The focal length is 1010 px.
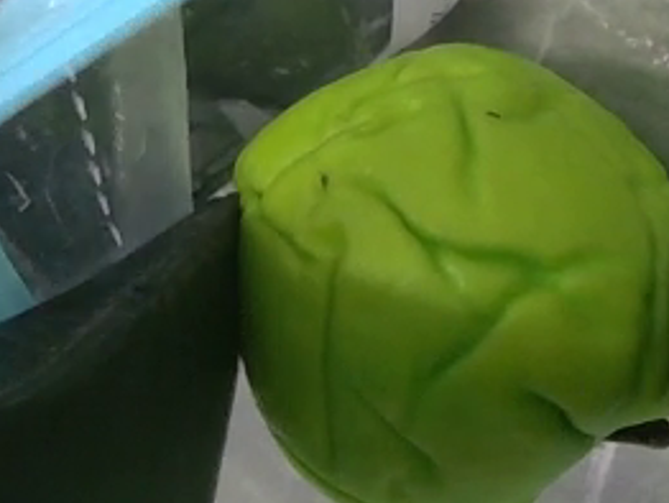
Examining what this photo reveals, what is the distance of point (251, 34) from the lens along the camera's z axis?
0.163 metres

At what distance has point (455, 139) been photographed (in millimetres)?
121

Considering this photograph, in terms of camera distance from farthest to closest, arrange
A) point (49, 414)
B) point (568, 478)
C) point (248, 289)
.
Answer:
point (568, 478)
point (248, 289)
point (49, 414)

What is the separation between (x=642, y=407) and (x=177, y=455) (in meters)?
0.055

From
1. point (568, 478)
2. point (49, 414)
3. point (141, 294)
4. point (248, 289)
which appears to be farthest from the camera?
point (568, 478)

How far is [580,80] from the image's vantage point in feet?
0.536

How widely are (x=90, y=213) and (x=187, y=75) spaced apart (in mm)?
25

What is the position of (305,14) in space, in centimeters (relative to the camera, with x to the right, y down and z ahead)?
(-0.5, -3.9, 16.4)

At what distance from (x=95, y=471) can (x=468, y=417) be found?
0.041 metres

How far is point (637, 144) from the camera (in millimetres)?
131

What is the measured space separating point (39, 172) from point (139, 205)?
1.4 centimetres

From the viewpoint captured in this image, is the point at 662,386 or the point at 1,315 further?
the point at 1,315

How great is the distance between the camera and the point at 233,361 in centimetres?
14.4

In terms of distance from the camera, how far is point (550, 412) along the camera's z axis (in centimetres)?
11.8

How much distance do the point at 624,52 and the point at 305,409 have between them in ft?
0.248

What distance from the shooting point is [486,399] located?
11.7 centimetres

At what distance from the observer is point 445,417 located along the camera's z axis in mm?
119

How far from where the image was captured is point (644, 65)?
0.503 feet

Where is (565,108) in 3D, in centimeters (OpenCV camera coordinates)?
(3.0, -1.8, 12.6)

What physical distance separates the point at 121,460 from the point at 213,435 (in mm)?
30

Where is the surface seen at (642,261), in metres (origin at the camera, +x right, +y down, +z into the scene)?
(0.037, 0.001, 0.119)

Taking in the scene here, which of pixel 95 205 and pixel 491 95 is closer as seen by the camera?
pixel 491 95

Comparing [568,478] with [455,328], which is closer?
[455,328]
